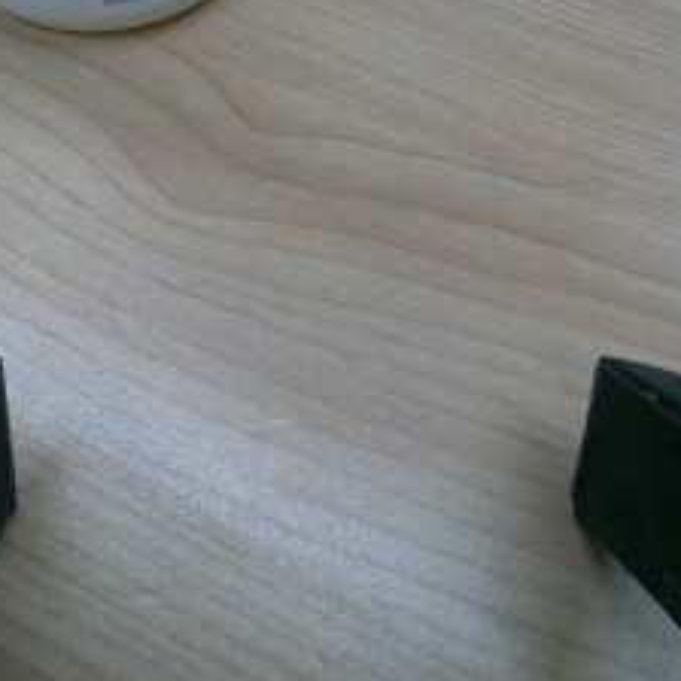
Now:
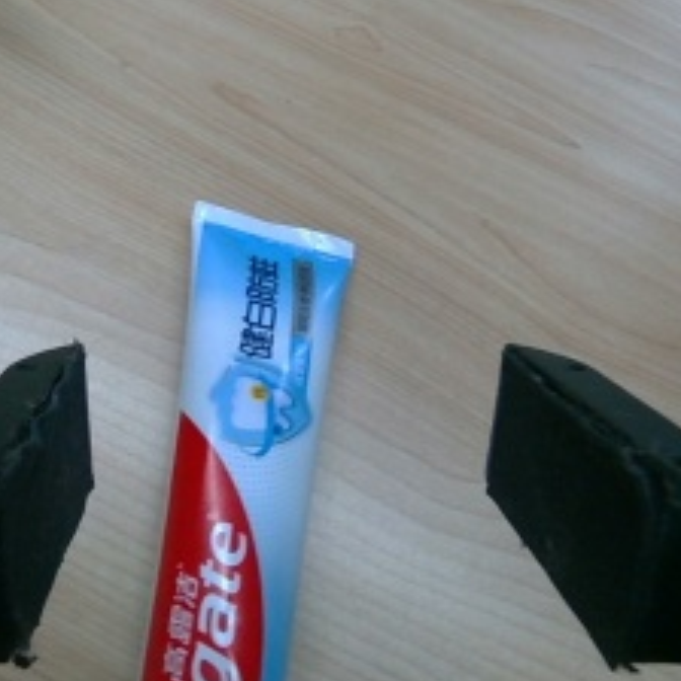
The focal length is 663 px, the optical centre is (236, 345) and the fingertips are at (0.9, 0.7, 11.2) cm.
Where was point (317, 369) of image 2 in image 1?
out of view
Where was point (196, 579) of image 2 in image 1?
out of view
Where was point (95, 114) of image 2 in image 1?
[547, 0]
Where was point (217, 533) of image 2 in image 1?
out of view
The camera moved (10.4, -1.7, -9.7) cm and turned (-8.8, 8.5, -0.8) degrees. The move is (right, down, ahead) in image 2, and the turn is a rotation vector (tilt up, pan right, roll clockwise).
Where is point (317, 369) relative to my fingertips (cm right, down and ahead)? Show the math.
Same point in image 1: out of view, so can't triangulate
Depth ~ 20.6 cm
Right of the camera = (x - centre x) * depth / focal length = (317 - 236) * 20.6 / 663 = 2.5 cm
Down from the camera = (y - centre y) * depth / focal length = (369 - 345) * 20.6 / 663 = 0.7 cm
From the fingertips = (right, down, depth) - fingertips = (2.5, 0.7, 20.6) - (0.9, 0.7, 11.2) = (1.6, 0.0, 9.4) cm
Is that point where the fingertips would close? no
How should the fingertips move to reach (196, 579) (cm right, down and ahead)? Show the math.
Same point in image 1: out of view, so can't triangulate
Depth ~ 16.8 cm
Right of the camera = (x - centre x) * depth / focal length = (196 - 236) * 16.8 / 663 = -1.0 cm
Down from the camera = (y - centre y) * depth / focal length = (579 - 345) * 16.8 / 663 = 5.9 cm
From the fingertips = (right, down, depth) - fingertips = (-1.0, 5.9, 16.8) - (0.9, 0.7, 11.2) = (-1.9, 5.2, 5.6) cm
Is that point where the fingertips would close? no
